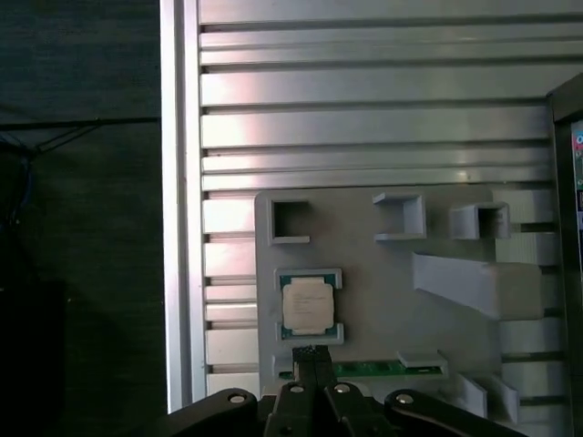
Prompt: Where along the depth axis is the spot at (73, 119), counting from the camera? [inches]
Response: 47.4

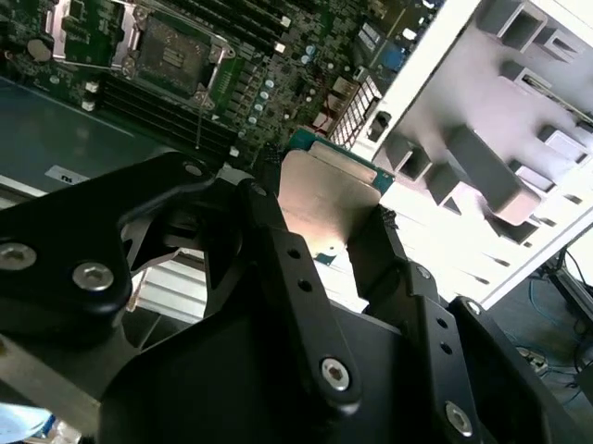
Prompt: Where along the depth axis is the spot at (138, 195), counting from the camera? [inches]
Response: 3.4

